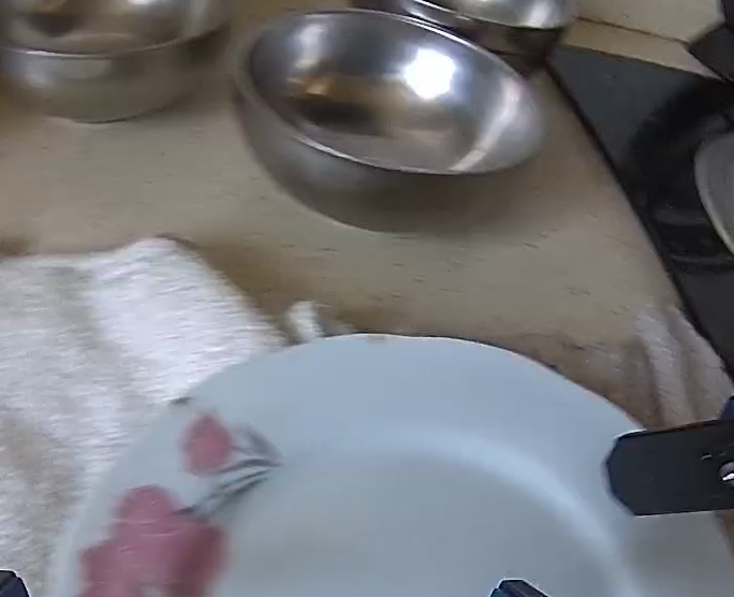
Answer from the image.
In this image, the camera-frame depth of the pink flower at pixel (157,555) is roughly 18.3 cm.
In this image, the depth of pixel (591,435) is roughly 21.5 cm.
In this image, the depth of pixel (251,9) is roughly 42.4 cm.
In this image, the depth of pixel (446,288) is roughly 29.4 cm.
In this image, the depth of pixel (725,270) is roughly 33.4 cm.
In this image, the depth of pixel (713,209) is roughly 36.2 cm.
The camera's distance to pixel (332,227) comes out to 30.4 cm.
